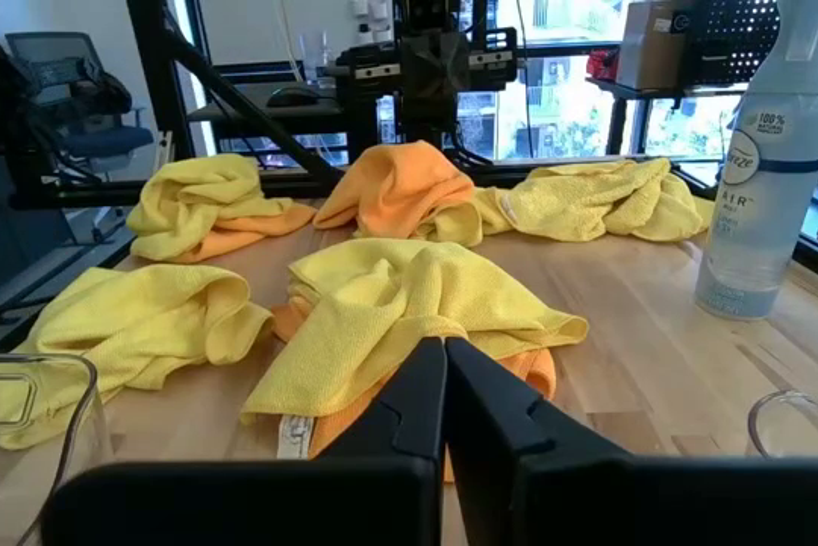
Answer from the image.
[request] Which one's closer to the fingers, the small white tag at (x=296, y=426) or the orange microfiber towel at (x=403, y=187)? Answer in a sentence.
[reply] Of the small white tag at (x=296, y=426) and the orange microfiber towel at (x=403, y=187), the one closer to the gripper's fingertips is the small white tag.
[request] The yellow towel at (x=165, y=317) is on the left or the right of the end effector? Answer in a sentence.
[reply] To grasp the yellow towel at (x=165, y=317), the jaws have to slide left.
[request] How much distance separates the camera from the yellow towel at (x=165, y=317) in mm? Roughly is fine. Answer in a sentence.
[reply] From the lens, the yellow towel at (x=165, y=317) is about 389 mm away.
